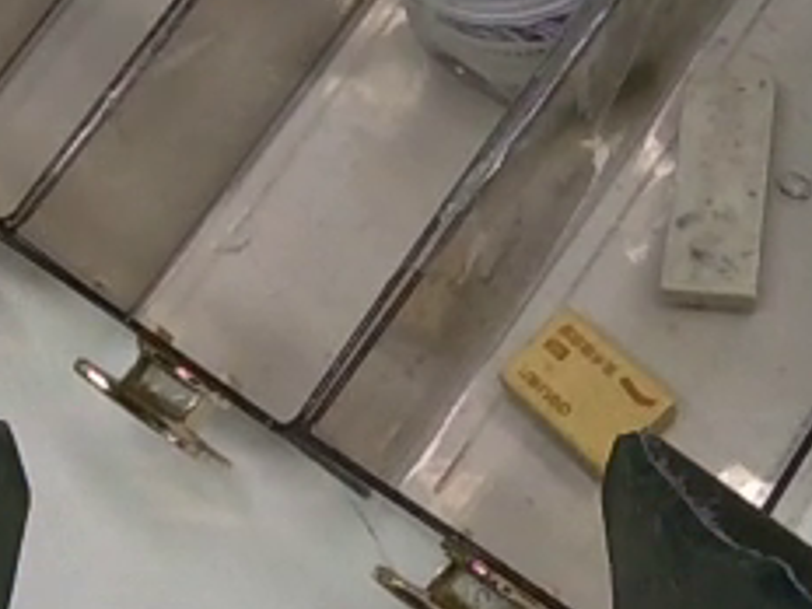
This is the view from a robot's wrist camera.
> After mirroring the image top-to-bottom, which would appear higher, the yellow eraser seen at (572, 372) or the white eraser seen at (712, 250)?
The yellow eraser
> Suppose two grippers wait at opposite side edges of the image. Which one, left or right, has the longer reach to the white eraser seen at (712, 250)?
Left
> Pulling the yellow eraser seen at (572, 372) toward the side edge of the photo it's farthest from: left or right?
Left
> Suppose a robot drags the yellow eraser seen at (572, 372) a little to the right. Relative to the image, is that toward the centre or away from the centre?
Away from the centre
